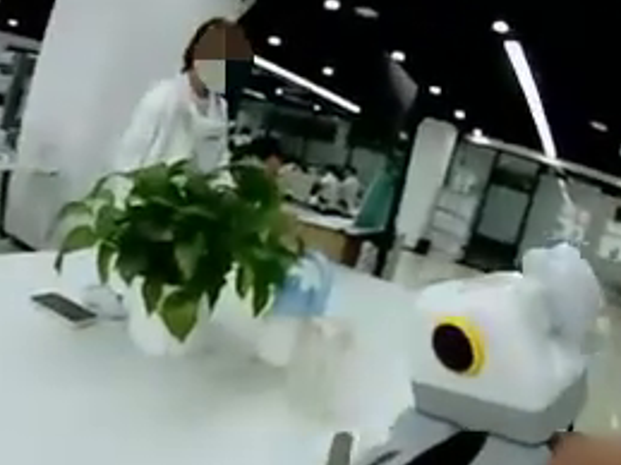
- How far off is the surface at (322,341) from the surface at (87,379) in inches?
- I'd say 13.7 in.
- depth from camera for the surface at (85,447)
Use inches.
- Roughly 19.9 in.
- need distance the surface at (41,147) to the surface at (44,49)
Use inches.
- Roughly 28.4 in in a straight line.
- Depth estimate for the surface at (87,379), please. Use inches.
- The depth is 25.6 in.
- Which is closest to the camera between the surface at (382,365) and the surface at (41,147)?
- The nearer one is the surface at (382,365).
